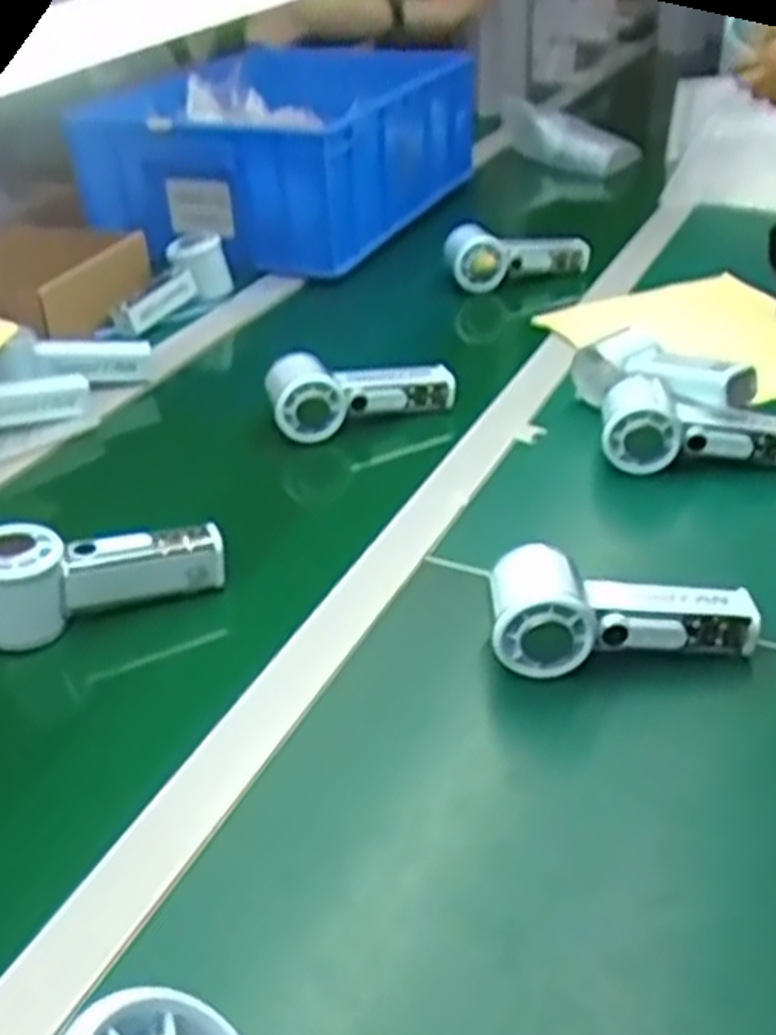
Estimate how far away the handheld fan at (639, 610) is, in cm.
60.4
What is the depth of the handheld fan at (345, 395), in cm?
87.3
